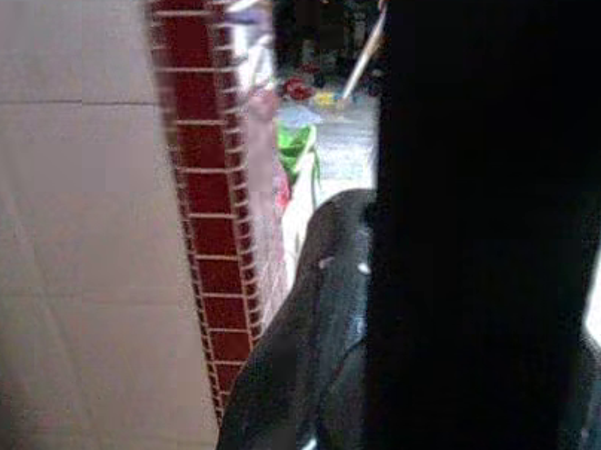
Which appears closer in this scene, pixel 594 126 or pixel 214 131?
pixel 594 126

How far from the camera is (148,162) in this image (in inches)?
22.62

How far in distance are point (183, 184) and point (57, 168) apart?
0.124 metres

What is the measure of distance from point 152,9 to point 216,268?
0.261 meters

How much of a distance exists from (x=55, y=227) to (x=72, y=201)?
0.044 metres

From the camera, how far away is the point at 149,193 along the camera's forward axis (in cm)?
59.5

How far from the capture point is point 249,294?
2.138 feet

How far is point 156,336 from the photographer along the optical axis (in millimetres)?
707

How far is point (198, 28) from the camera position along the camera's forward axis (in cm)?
49.6

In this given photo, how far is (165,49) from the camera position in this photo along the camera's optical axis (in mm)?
509

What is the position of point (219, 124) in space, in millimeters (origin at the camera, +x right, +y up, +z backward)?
(-70, 89, -543)

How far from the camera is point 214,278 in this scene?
2.104 ft

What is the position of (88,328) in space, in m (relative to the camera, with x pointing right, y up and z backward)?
(-0.241, -0.120, -0.724)

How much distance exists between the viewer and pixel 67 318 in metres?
0.721

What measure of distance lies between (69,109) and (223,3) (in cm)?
17.6

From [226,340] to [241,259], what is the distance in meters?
0.116

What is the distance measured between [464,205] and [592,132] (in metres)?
0.012

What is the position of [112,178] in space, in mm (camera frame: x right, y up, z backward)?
(-177, 44, -594)

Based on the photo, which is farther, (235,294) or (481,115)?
(235,294)

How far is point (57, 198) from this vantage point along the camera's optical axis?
62.3 centimetres

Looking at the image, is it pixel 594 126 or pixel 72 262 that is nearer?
pixel 594 126
